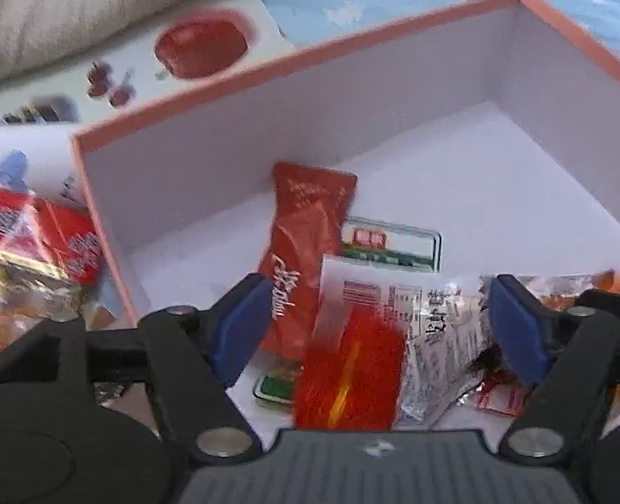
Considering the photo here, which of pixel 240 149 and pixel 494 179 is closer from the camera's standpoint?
pixel 240 149

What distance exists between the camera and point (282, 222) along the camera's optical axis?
13.27 inches

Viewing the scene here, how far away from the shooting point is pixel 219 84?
27.4cm

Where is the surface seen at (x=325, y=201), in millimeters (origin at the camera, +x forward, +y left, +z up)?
(348, -10, 34)

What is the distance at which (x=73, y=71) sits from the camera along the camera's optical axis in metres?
0.423

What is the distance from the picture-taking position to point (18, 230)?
0.308m

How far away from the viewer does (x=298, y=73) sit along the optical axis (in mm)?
297

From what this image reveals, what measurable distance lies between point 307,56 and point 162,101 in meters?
0.088

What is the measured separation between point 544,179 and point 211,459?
1.274 ft

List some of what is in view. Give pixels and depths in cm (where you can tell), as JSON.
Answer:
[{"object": "red-and-gold pack", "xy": [30, 235], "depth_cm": 30.9}, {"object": "dark red sachet", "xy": [305, 242], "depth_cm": 32.8}, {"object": "silver-and-white wrapper", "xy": [440, 333]}, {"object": "green-and-white packet", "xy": [397, 249], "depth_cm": 35.3}, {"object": "bright red-orange packet", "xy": [348, 376]}]

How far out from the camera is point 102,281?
33.4 cm

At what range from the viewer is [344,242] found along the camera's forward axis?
353mm

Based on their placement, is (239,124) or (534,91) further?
(534,91)

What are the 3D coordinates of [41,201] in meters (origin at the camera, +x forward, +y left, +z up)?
(0.319, 0.180, 0.026)

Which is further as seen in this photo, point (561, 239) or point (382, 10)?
point (382, 10)

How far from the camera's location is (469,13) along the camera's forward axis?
33.0 cm

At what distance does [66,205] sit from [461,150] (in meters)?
0.298

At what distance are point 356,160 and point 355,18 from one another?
0.584 ft
